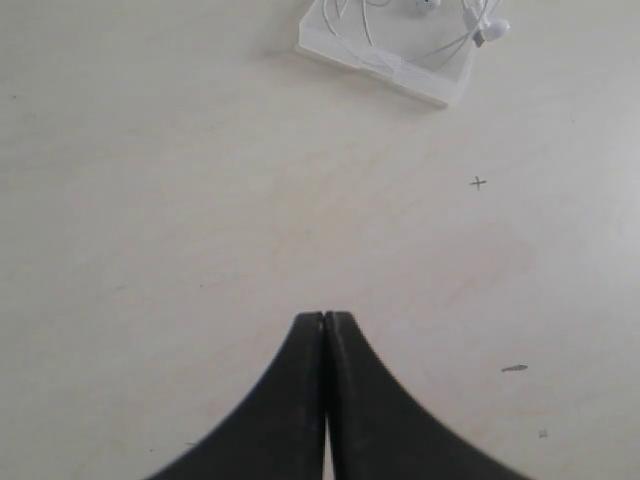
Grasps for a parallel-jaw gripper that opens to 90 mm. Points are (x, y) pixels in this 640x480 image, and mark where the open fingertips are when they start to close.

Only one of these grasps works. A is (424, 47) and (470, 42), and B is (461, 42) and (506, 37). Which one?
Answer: B

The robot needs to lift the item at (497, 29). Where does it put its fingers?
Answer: [[439, 29], [530, 44]]

